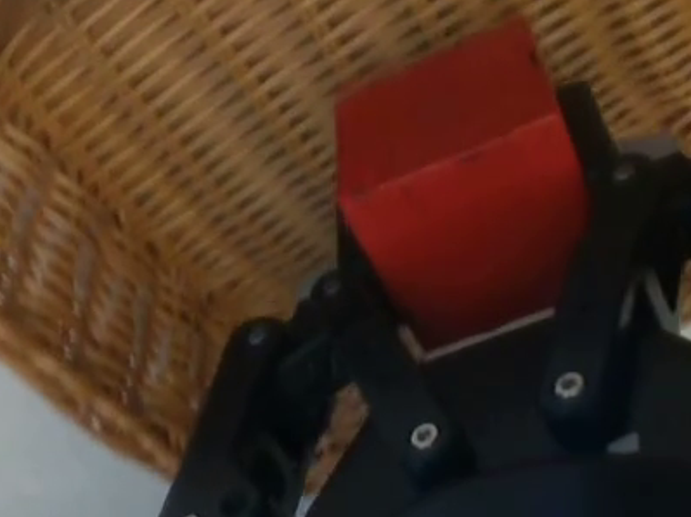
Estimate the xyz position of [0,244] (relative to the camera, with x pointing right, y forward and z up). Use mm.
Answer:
(-94, 290, 4)

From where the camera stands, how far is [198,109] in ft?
1.007

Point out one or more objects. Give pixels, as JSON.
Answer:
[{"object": "cube", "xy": [463, 173]}]

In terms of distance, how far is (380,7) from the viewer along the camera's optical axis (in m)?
0.292

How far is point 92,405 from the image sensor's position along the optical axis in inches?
12.07

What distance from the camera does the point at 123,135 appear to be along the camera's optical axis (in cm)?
31.0

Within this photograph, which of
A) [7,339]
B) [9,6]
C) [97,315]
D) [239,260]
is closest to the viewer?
[9,6]

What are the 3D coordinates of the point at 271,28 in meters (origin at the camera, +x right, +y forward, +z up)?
(-0.020, 0.294, 0.063)

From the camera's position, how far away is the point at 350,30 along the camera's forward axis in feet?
0.969

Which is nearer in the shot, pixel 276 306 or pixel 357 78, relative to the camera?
pixel 357 78

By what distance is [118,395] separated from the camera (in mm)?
312

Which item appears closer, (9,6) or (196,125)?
(9,6)

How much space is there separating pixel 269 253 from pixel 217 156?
0.126 feet

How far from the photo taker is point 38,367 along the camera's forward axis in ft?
0.972

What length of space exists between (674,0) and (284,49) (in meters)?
0.109

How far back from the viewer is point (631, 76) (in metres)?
0.310

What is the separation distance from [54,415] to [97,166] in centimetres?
12.6

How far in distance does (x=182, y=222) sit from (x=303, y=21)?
75mm
